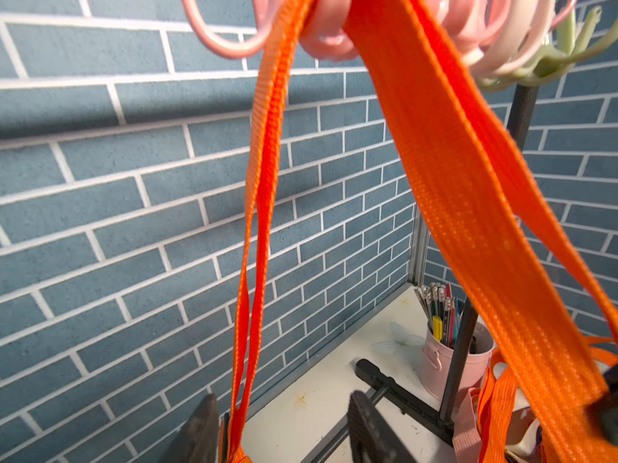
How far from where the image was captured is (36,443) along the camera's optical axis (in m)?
0.258

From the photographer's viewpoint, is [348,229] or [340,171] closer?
[340,171]

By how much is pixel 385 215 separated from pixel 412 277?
10.11 inches

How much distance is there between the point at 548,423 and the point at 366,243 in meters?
0.501

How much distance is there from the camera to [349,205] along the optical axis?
535mm

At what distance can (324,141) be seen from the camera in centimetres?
44.8

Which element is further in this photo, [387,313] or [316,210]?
[387,313]

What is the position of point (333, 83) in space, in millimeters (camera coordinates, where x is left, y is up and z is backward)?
(-36, 220, -434)

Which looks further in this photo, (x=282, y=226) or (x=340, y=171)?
(x=340, y=171)

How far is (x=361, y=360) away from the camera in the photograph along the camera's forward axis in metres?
0.516

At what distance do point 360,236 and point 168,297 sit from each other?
40.3 cm

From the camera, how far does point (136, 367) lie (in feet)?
1.036

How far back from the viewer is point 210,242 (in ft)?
1.139

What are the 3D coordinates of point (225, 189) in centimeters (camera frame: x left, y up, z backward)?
(11.5, 5.2, -34.6)

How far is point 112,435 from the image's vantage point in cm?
31.4

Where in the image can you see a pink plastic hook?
[325,38]

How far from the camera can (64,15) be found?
212 millimetres

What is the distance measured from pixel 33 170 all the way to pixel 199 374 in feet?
1.049
